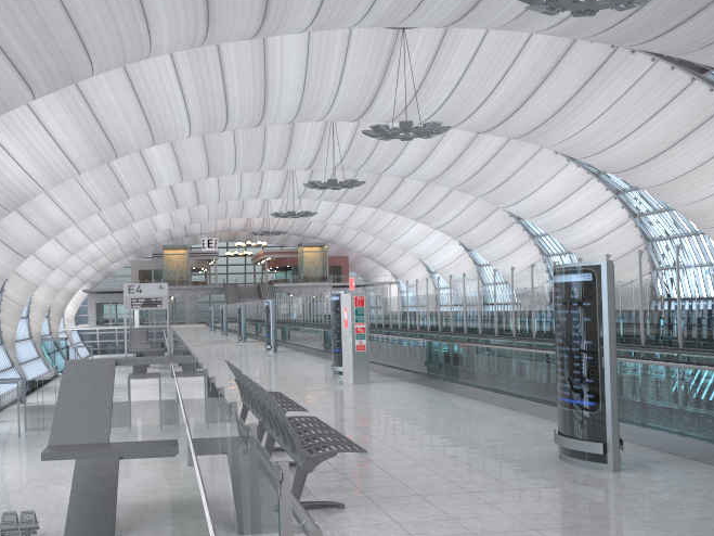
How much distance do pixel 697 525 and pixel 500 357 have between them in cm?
807

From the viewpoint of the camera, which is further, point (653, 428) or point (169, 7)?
point (169, 7)

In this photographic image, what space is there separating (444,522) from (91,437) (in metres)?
21.9

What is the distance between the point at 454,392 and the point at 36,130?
3298cm

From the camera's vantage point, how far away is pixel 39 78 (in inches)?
1203

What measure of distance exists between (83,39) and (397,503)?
25379 millimetres

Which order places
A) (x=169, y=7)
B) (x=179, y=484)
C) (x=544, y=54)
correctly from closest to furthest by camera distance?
(x=169, y=7) → (x=179, y=484) → (x=544, y=54)

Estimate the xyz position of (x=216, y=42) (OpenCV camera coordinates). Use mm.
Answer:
(-5125, -8157, 34914)

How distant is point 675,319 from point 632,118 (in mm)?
40318

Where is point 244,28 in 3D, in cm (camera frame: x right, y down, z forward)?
(-390, -824, 3327)

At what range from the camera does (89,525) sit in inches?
1086

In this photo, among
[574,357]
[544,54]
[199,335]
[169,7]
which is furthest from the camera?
[199,335]

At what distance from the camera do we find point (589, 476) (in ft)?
27.6

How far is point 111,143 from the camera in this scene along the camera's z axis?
47.5m

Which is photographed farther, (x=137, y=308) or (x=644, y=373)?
(x=137, y=308)

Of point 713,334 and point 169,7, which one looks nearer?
point 713,334

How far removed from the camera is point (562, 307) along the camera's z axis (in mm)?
9188

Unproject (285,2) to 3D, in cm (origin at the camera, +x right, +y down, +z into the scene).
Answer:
(-235, -864, 3154)

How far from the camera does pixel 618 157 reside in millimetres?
54292

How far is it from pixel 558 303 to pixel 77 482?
24.2m

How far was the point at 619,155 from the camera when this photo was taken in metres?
54.0

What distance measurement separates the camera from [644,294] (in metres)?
13.4

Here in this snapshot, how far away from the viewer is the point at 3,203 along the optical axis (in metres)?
47.0
